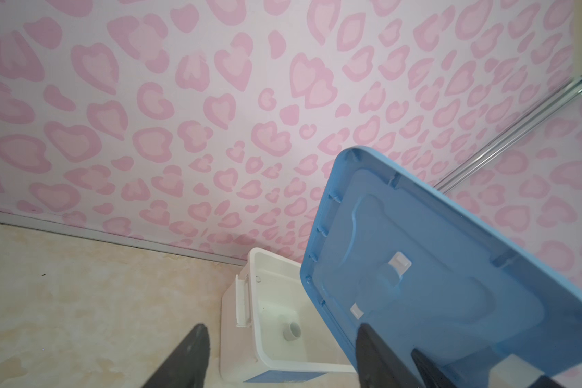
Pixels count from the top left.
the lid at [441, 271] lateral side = Right.
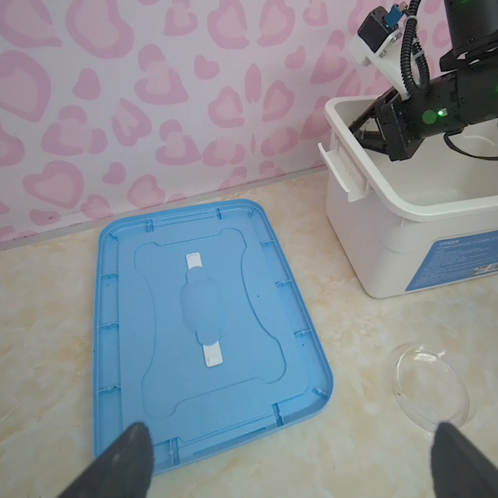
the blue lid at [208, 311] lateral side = Left.
